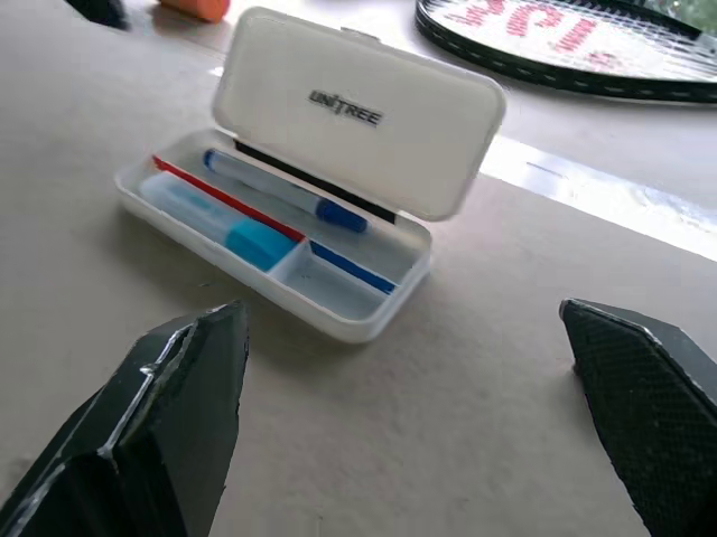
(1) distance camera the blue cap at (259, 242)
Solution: 23.7 cm
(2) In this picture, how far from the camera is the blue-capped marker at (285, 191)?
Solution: 27.7 cm
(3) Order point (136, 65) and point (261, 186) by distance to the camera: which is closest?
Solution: Point (261, 186)
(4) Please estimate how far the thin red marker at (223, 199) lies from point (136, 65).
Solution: 23.7 cm
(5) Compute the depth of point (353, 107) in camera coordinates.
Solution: 25.6 cm
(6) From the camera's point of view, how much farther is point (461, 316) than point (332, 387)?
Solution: 3.3 cm
